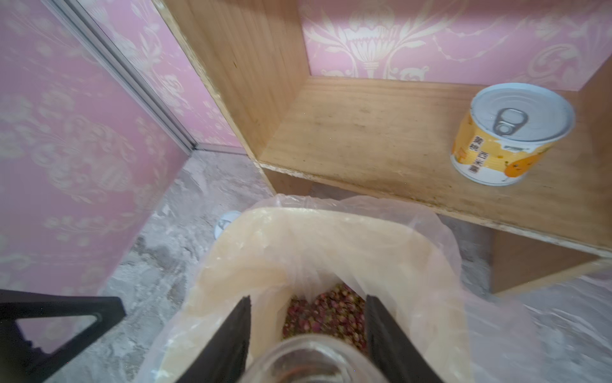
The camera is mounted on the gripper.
Along the camera's viewing axis, the surface at [543, 176] is 22.2 cm out.
Seen from the camera, of the surface at [242, 354] and the surface at [530, 165] the further one is the surface at [530, 165].
The surface at [206, 332] and the surface at [554, 40] differ in depth, and the closer of them is the surface at [206, 332].
